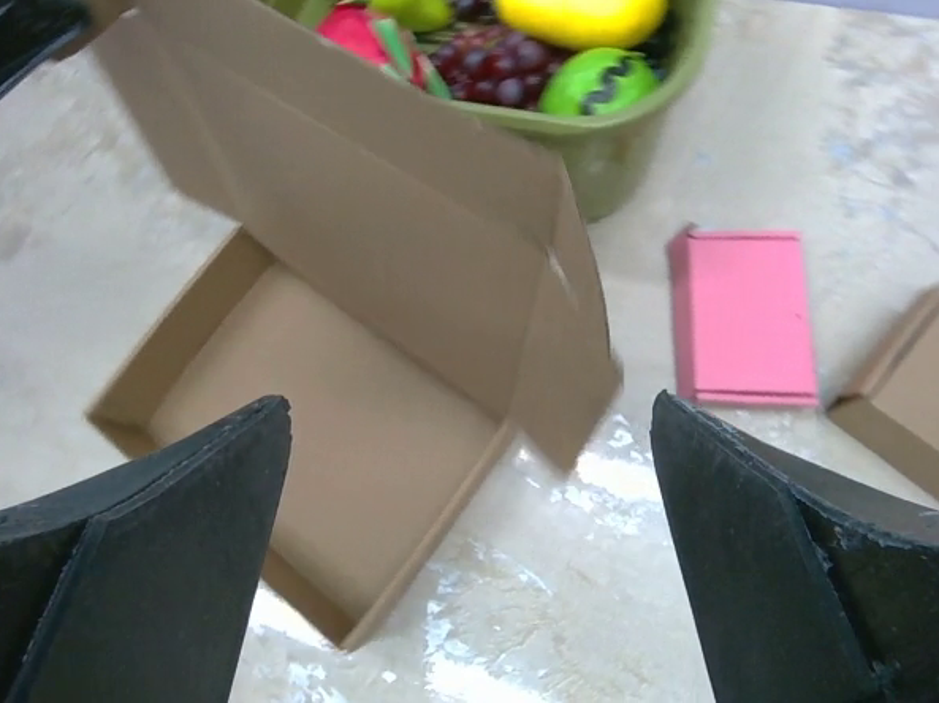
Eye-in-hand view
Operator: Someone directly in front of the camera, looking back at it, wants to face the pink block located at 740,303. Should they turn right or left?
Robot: left
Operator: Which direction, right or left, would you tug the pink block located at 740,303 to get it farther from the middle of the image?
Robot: right
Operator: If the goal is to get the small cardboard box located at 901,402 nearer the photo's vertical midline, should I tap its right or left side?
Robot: right
